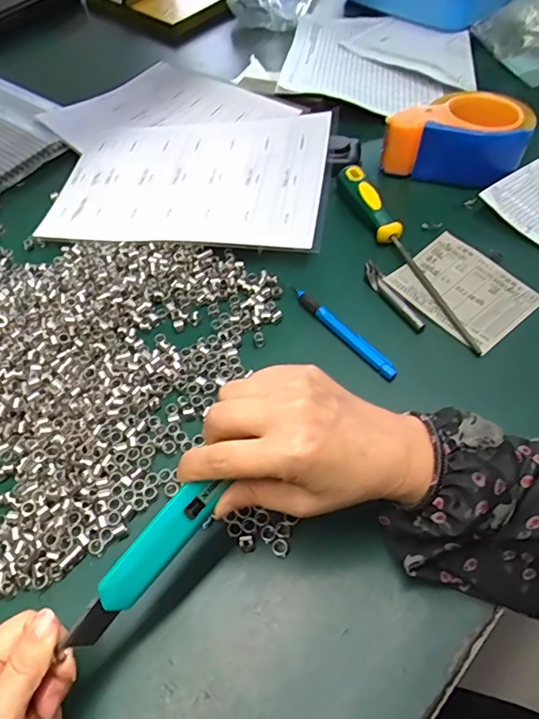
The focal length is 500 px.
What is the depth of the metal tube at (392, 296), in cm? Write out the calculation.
Opposite edges: (364, 264), (422, 330)
Actual span parallel to the image plane ≈ 7.9 cm
Span in pixels = √((422 - 364)² + (330 - 264)²) = 88 px
Depth = focal length · actual span / span in pixels = 500 · 7.9 / 88 = 44.9 cm
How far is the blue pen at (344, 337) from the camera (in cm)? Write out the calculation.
Opposite edges: (297, 290), (395, 377)
Actual span parallel to the image plane ≈ 11.2 cm
Span in pixels = √((395 - 297)² + (377 - 290)²) = 131 px
Depth = focal length · actual span / span in pixels = 500 · 11.2 / 131 = 42.7 cm
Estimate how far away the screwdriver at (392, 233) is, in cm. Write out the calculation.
Opposite edges: (342, 168), (478, 356)
Actual span parallel to the image plane ≈ 21.5 cm
Span in pixels = √((478 - 342)² + (356 - 168)²) = 232 px
Depth = focal length · actual span / span in pixels = 500 · 21.5 / 232 = 46.3 cm
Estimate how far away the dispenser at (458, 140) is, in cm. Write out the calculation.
Opposite edges: (386, 122), (529, 142)
Actual span parallel to the image plane ≈ 15.3 cm
Span in pixels = √((529 - 386)² + (142 - 122)²) = 144 px
Depth = focal length · actual span / span in pixels = 500 · 15.3 / 144 = 53.1 cm
